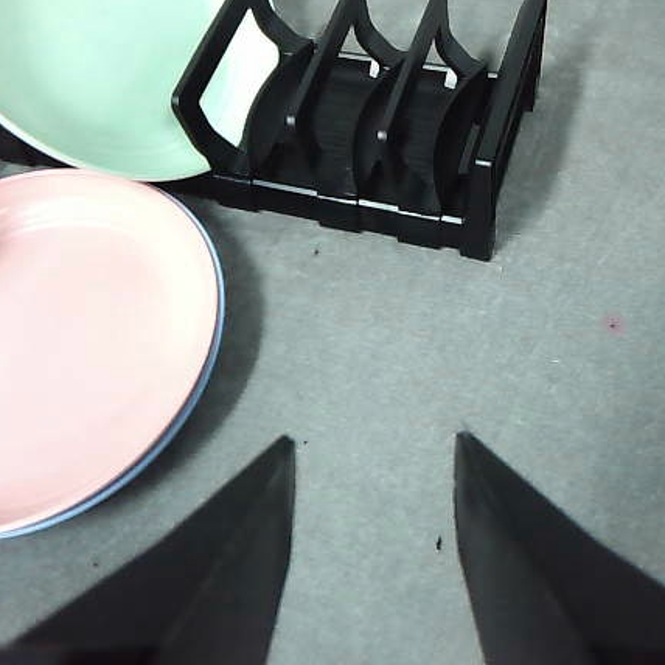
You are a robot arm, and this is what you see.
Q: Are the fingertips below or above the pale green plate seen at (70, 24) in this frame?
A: below
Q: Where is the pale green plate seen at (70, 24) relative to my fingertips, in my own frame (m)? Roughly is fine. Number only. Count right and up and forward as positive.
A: (-0.16, 0.07, 0.30)
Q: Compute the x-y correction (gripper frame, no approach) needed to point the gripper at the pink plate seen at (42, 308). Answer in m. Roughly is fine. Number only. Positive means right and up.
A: (-0.18, -0.07)
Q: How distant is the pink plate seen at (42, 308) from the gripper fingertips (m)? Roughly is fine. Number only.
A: 0.31
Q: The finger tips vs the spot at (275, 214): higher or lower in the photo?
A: lower
